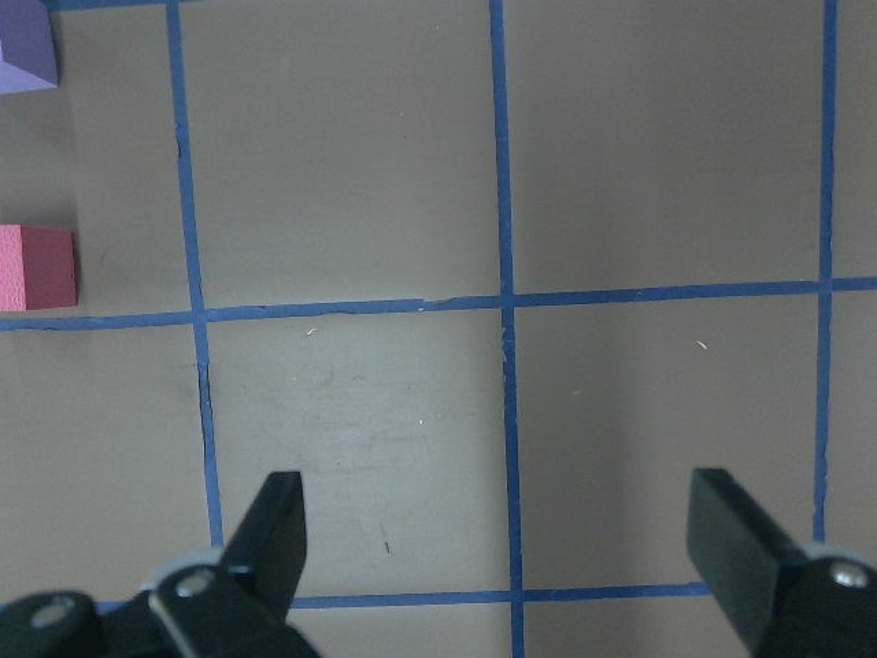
To center the pink-red block on the gripper's axis, what sideways and vertical motion is required? Measure in inches.

left 12.4 in / up 0.7 in

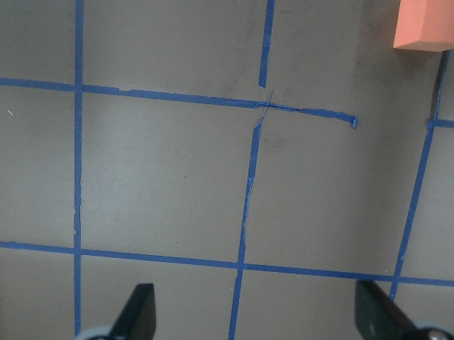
To center the orange block near <426, 25> on the gripper's axis, what sideways and vertical motion is required? Measure in inches.

right 8.3 in / up 7.9 in

